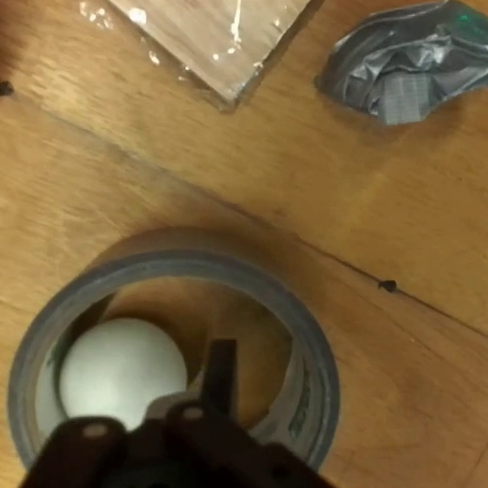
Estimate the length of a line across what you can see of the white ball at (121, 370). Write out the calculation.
True size ~ 3.9 cm
Endpoints: (66, 412), (168, 336)
Size in pixels = sqrt((168 - 66)**2 + (412 - 336)**2) = 127 px
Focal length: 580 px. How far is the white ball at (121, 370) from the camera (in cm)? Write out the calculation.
Depth = focal length * true size / size in pixels = 580 * 3.9 / 127 = 17.8 cm
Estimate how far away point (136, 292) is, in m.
0.204
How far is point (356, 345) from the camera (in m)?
0.216
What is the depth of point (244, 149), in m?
0.196
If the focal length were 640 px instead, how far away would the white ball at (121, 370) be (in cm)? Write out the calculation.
Depth = focal length * true size / size in pixels = 640 * 3.9 / 127 = 19.7 cm
